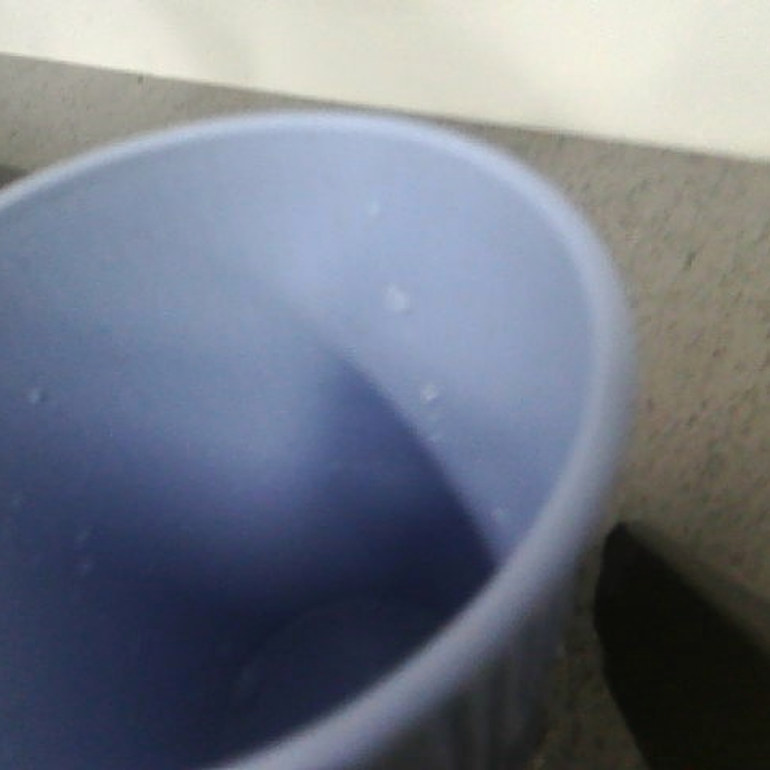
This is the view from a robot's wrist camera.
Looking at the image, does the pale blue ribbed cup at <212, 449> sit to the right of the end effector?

No.

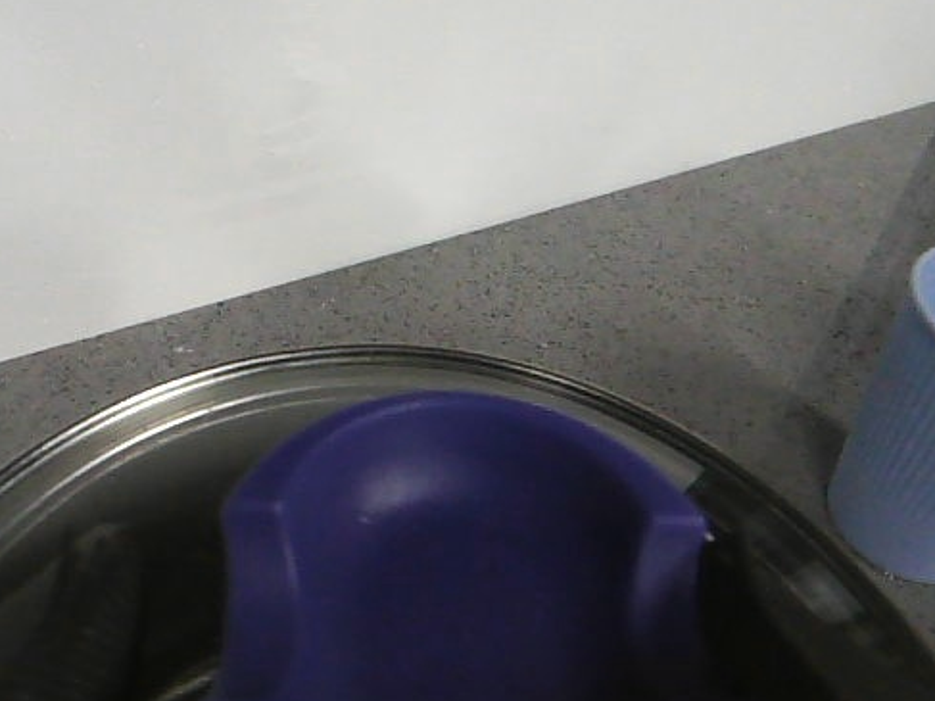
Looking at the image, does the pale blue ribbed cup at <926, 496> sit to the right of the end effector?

Yes.

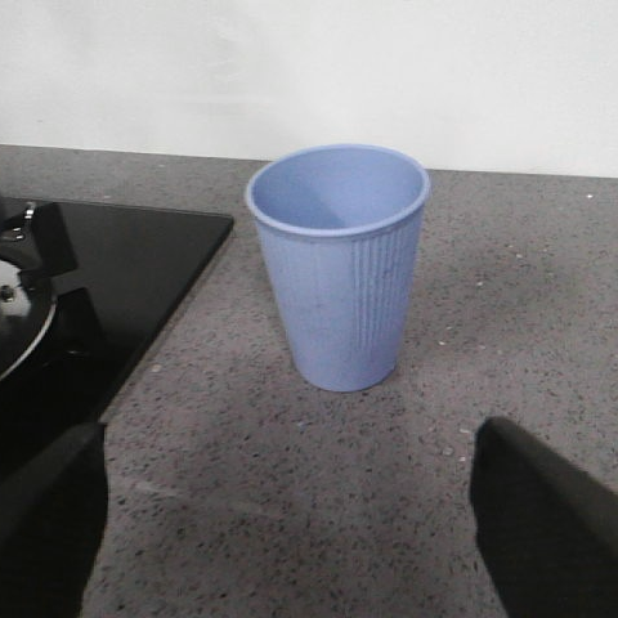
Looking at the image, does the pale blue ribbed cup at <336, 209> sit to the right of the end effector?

Yes.

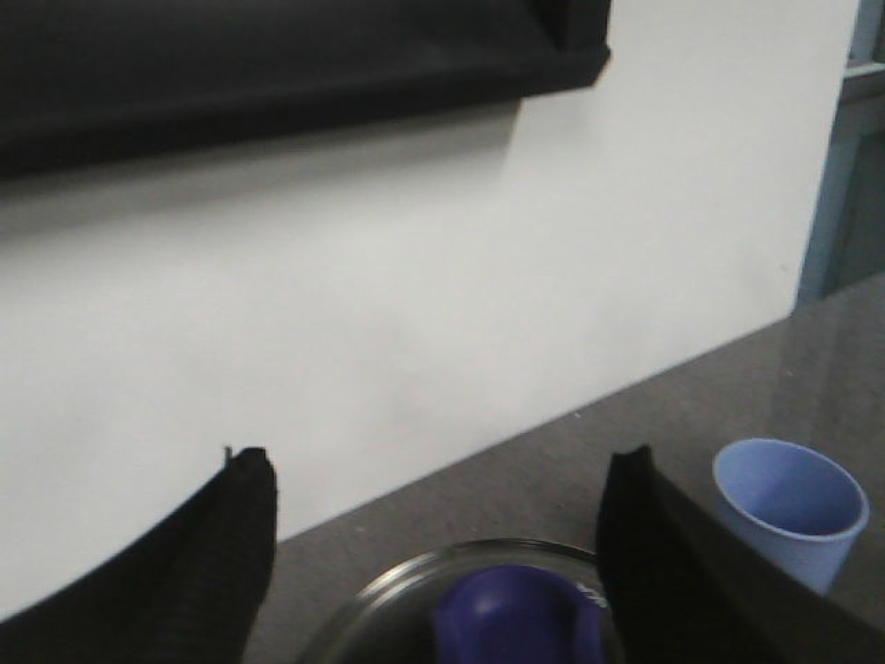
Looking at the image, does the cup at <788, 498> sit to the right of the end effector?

Yes.

